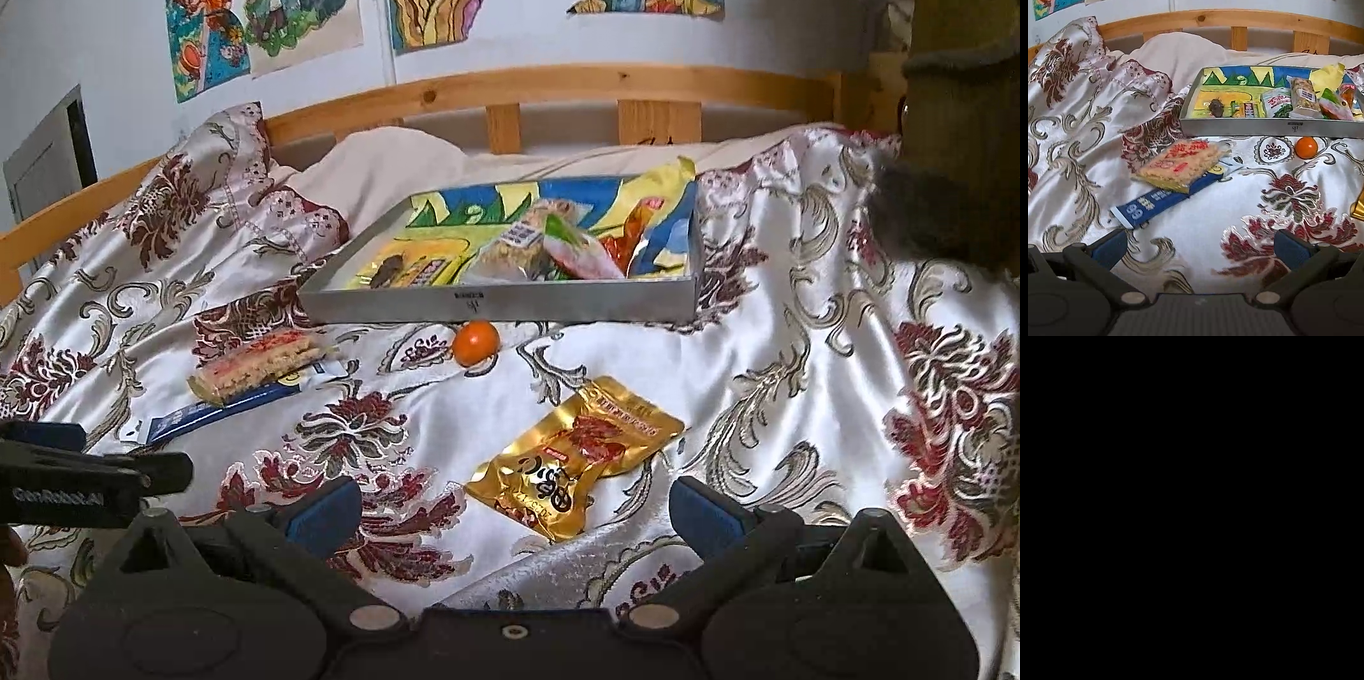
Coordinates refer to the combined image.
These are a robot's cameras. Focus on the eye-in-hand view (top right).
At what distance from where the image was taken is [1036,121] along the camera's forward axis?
333 mm

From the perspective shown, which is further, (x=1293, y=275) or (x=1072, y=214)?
(x=1072, y=214)

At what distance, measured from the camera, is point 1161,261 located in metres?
0.193

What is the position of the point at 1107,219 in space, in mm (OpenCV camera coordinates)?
(-93, 53, 224)

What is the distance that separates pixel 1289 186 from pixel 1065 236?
0.252 metres

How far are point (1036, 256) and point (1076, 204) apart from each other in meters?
0.171

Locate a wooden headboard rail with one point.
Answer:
[1230,20]

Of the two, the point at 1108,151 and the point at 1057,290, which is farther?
the point at 1108,151

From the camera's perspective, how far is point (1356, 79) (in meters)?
0.451

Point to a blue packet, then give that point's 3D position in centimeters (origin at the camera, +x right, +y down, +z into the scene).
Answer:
(1162, 200), at (-3.6, 3.5, 24.6)

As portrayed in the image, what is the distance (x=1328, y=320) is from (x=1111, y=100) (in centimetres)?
42.9

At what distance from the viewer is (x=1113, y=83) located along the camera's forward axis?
1.454 ft

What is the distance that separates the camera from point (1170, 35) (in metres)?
0.556

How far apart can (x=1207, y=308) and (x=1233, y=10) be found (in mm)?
692

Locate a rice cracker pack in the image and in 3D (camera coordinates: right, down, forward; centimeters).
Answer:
(1182, 163), at (-1.5, -0.5, 26.8)

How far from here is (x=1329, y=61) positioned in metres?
0.504

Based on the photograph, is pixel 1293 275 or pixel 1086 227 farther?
pixel 1086 227

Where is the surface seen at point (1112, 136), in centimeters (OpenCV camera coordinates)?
(-12.5, -4.8, 32.7)

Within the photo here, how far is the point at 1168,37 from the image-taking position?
21.78 inches

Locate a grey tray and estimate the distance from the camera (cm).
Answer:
(1280, 126), 33.7 cm

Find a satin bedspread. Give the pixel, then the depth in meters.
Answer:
[1044,146], 0.323 meters

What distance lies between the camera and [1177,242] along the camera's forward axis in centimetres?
21.1
